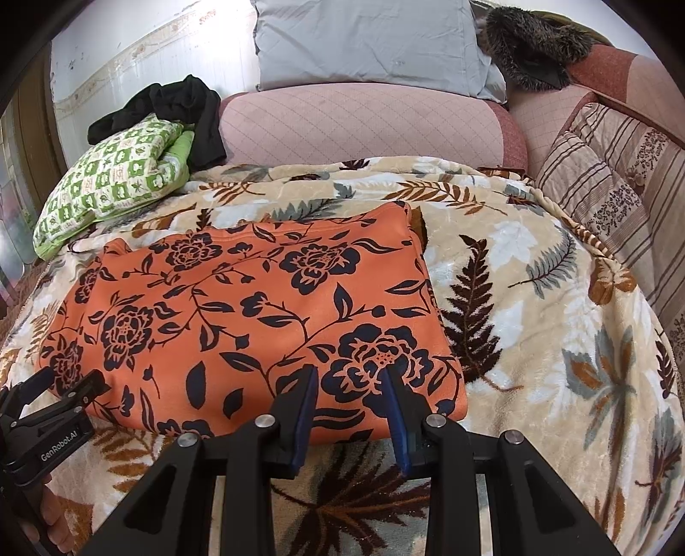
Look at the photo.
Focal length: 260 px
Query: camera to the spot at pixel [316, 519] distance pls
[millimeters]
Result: 125 millimeters
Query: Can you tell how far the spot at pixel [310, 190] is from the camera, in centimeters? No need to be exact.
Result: 41 centimeters
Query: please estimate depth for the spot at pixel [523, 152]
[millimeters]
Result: 451 millimeters
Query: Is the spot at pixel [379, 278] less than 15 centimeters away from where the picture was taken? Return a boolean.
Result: false
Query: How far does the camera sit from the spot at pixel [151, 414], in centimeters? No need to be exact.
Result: 15 centimeters
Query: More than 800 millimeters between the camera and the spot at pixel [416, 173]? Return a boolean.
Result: false
